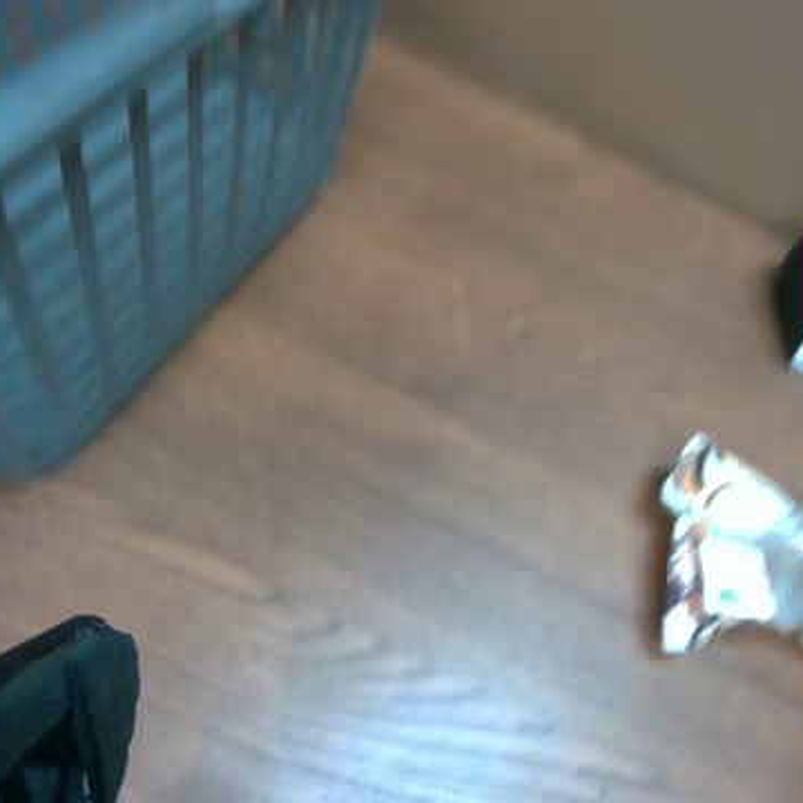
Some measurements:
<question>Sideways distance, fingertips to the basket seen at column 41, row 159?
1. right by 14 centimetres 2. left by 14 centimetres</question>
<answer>2.</answer>
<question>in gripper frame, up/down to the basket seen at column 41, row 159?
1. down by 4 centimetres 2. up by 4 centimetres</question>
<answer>2.</answer>
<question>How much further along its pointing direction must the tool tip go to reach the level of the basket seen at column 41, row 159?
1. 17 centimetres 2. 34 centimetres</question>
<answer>1.</answer>
